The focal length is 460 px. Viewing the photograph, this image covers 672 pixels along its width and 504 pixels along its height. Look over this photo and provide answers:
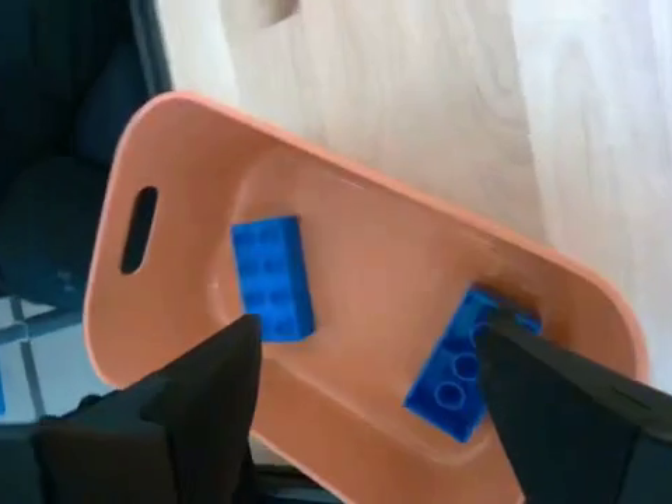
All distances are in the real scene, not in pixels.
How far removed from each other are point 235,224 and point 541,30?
17.8cm

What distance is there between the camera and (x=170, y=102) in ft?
0.59

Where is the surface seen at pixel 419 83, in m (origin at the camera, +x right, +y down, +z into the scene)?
(0.039, -0.079, 0.214)

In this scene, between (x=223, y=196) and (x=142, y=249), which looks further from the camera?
(x=223, y=196)

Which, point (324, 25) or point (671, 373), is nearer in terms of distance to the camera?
point (671, 373)

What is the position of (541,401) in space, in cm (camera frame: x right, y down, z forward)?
(3.5, 2.6, 7.8)

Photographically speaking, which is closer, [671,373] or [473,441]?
[671,373]

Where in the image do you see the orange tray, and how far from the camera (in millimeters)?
(389, 266), 231 millimeters

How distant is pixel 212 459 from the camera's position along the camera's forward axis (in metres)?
0.07

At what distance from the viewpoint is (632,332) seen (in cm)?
11.7

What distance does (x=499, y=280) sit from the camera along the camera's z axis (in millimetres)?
209

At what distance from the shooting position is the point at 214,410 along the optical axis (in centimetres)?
7.3

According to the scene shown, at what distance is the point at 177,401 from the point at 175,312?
7.90 inches

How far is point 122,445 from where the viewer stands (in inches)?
1.84

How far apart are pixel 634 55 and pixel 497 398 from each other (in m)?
0.16

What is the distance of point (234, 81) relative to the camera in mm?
257

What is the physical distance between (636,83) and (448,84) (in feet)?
0.24

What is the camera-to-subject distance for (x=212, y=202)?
0.811ft
